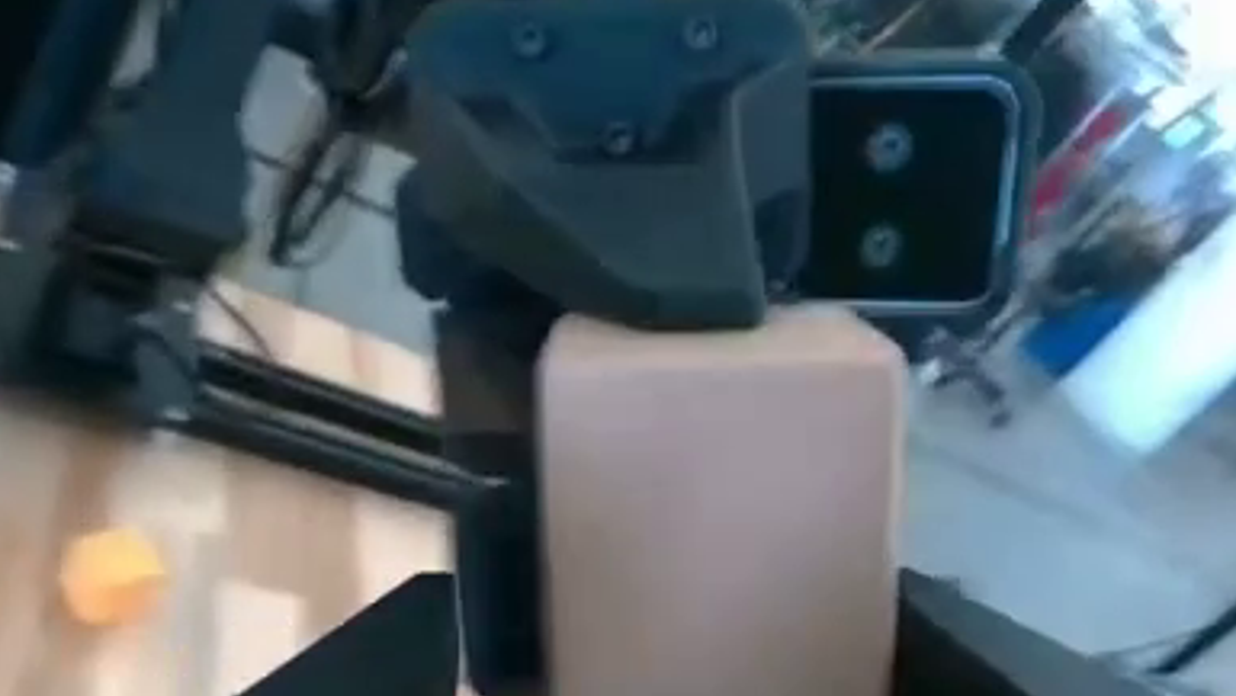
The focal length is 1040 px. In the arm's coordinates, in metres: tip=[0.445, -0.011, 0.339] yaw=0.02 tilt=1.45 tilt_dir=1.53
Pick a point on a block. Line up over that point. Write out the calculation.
Block: at (727, 594)
Spot straight below the gripper: (662, 619)
Offset right in the picture ≈ -0.002 m
Offset up in the picture ≈ -0.011 m, ignoring height (the point only appears above the landing spot because of the viewpoint)
Picture right, in the arm's axes = (cos(yaw), sin(yaw)) = (cos(0.02), sin(0.02)) = (1.000, 0.020)
Picture up, in the arm's axes = (-sin(yaw), cos(yaw)) = (-0.020, 1.000)
Move = offset right · picture right + offset up · picture up = -0.002 · (1.000, 0.020) + (-0.011) · (-0.020, 1.000) = (-0.002, -0.011) m
Goal = tip + move = (0.445, -0.011) + (-0.002, -0.011) = (0.443, -0.022) m
Distance to move = √((-0.002)² + (-0.011)²) = 0.011 m
Lined up before moving (within 0.02 m)? 0.011 < 0.02, so yes
